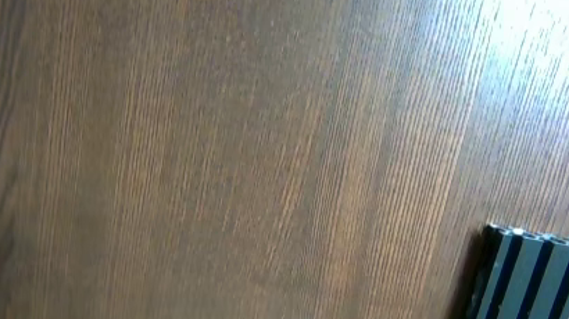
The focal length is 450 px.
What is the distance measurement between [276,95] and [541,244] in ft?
0.64

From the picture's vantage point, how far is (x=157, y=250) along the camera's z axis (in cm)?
30.7

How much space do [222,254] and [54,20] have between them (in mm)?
188

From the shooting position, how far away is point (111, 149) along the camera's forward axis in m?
0.30

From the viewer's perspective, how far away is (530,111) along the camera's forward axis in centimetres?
29.9

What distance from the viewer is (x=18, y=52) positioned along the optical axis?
286mm

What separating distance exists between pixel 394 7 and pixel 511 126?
0.352 feet

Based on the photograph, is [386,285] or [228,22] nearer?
[228,22]

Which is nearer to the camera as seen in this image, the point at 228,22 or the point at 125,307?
the point at 228,22

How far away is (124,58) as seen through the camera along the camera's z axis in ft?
0.94

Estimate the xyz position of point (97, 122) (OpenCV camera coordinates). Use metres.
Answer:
(-0.124, -0.024, 0.294)

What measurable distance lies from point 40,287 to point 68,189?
0.08 metres

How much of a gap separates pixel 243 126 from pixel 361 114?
7.7 centimetres

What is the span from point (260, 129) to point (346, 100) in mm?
58

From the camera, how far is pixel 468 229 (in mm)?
309

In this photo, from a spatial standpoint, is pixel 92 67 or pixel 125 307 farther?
pixel 125 307

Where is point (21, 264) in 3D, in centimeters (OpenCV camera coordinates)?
(-18.9, 7.5, 30.7)

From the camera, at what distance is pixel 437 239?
0.31 meters

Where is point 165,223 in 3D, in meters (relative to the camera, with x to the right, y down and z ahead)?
(-0.082, 0.045, 0.305)

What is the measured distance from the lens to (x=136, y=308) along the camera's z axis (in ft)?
1.03

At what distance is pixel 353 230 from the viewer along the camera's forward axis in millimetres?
308
